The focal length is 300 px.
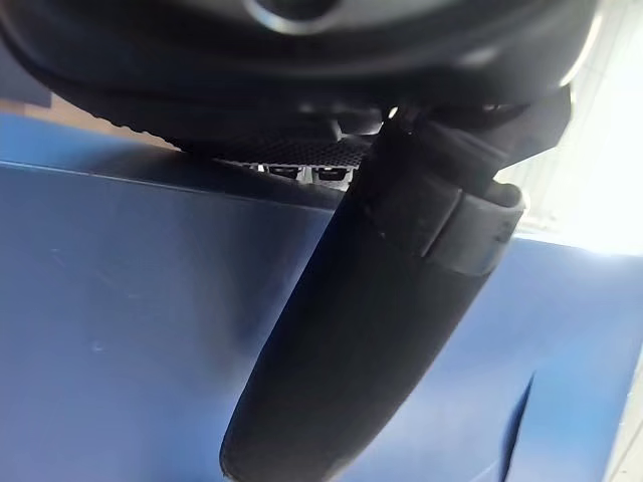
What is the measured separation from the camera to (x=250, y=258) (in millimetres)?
90

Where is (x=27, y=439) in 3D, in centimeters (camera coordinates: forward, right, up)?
(11.1, -11.6, -6.9)

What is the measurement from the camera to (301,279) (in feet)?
0.22

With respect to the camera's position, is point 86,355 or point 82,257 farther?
point 86,355

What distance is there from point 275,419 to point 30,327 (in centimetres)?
9.0

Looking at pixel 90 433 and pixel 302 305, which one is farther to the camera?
pixel 90 433

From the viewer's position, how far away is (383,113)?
6.0cm

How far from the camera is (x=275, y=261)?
9.1 centimetres

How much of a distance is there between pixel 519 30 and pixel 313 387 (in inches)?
2.89

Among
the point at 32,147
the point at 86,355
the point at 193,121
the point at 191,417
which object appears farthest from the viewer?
the point at 191,417

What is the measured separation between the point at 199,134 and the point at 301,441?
7.6 centimetres

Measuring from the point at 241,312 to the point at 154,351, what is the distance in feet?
0.13

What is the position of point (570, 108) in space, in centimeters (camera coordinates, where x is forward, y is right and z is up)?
(6.0, 4.8, 3.0)

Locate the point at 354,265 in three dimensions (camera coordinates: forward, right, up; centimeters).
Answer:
(5.7, 0.4, -0.2)

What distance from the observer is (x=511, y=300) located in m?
0.13

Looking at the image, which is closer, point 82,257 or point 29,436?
point 82,257

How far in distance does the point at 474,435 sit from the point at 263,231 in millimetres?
186

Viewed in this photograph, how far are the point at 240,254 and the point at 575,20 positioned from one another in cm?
8.5

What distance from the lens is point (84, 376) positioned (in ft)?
0.37

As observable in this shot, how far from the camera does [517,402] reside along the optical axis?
0.570 ft

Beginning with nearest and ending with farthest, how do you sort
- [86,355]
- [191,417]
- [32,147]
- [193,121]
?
[193,121] → [32,147] → [86,355] → [191,417]

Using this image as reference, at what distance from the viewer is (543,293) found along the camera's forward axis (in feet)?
0.47

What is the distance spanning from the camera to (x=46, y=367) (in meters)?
0.11
